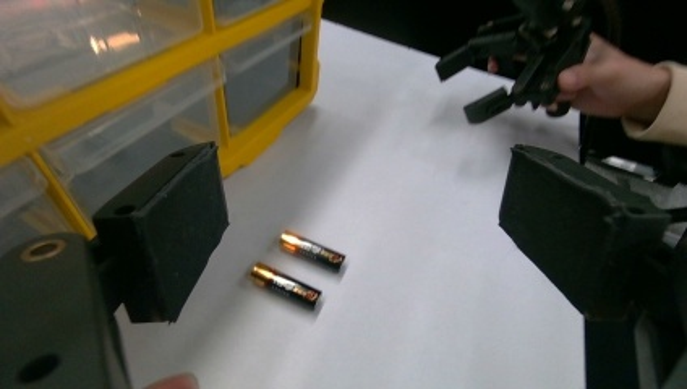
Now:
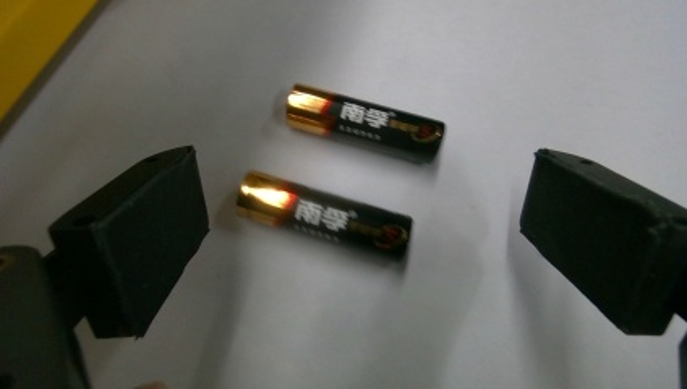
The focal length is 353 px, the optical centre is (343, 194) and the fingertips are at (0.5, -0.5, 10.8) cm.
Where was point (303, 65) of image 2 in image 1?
[292, 222]
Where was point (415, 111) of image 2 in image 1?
[337, 250]
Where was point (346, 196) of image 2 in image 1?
[296, 278]
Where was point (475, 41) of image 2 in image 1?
[375, 223]
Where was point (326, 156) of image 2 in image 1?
[293, 263]
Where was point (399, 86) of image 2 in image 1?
[333, 238]
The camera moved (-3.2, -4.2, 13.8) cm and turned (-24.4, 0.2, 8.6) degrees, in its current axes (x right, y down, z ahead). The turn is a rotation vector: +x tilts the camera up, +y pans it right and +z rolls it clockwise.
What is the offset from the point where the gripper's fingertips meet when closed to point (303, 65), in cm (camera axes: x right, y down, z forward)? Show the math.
Same point in image 1: (292, 222)
Lens distortion: small
Without the rotation = (292, 222) rotated by (24.4, -0.2, -8.6) degrees = (281, 75)
Parallax in x = 281 - 303 = -22 px
Pixels from centre = 281 - 343 = -62 px
Depth = (focal length * move right - pixels from centre * move ahead) / parallax = (353 * (-3.2) - (-62) * 13.8) / (-22) = (-1129.6 - (-855.6)) / (-22) = -274 / (-22) = 12.5 cm
Right of the camera = (x - centre x) * depth / focal length = (303 - 343) * 12.5 / 353 = -1.4 cm
Down from the camera = (y - centre y) * depth / focal length = (65 - 194) * 12.5 / 353 = -4.6 cm
Offset = (right, down, depth) - fingertips = (-1.4, -4.6, 12.5) - (0.5, -0.5, 10.8) = (-1.9, -4.1, 1.7) cm
Between the fingers? no
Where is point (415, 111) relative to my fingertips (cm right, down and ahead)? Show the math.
Same point in image 1: (337, 250)
Lens distortion: small
Without the rotation = (337, 250) rotated by (24.4, -0.2, -8.6) degrees = (333, 98)
Parallax in x = 333 - 415 = -82 px
Pixels from centre = 333 - 343 = -10 px
Depth = (focal length * move right - pixels from centre * move ahead) / parallax = (353 * (-3.2) - (-10) * 13.8) / (-82) = (-1129.6 - (-138)) / (-82) = -991.6 / (-82) = 12.1 cm
Right of the camera = (x - centre x) * depth / focal length = (415 - 343) * 12.1 / 353 = 2.5 cm
Down from the camera = (y - centre y) * depth / focal length = (111 - 194) * 12.1 / 353 = -2.8 cm
Offset = (right, down, depth) - fingertips = (2.5, -2.8, 12.1) - (0.5, -0.5, 10.8) = (2.0, -2.3, 1.3) cm
Between the fingers? no
